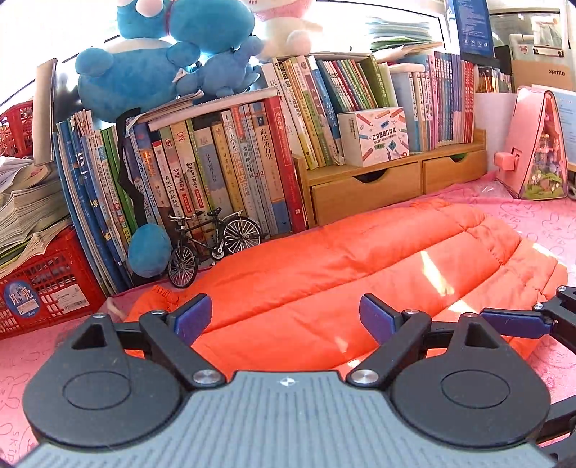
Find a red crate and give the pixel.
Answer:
(46,288)

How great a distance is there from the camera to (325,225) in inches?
17.10

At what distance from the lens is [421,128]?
1.515ft

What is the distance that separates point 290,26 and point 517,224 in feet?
1.733

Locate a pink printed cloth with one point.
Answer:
(539, 224)

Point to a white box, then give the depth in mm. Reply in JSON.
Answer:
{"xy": [374, 135], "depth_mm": 416}

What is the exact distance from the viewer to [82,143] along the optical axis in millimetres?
276

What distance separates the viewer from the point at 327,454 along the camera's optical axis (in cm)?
3.6

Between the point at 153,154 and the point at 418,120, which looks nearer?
the point at 153,154

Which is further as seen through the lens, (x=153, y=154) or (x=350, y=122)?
(x=350, y=122)

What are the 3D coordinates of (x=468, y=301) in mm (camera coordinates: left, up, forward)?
(-138, -52, 166)

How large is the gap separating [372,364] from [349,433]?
0.088 ft

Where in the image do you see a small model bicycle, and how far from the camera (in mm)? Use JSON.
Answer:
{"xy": [212, 244], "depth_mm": 415}

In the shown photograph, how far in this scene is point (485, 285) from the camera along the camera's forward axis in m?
0.178

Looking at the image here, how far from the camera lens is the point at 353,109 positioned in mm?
467

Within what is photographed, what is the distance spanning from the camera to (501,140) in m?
0.453

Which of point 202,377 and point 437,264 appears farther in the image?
point 437,264

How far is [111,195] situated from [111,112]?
12.4 centimetres

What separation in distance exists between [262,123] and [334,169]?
0.149 meters

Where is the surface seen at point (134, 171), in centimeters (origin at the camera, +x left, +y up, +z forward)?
(22.4, 9.0, 34.4)

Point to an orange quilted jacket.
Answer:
[342,288]

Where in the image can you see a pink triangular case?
(536, 151)

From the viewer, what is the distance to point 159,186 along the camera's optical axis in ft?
1.215
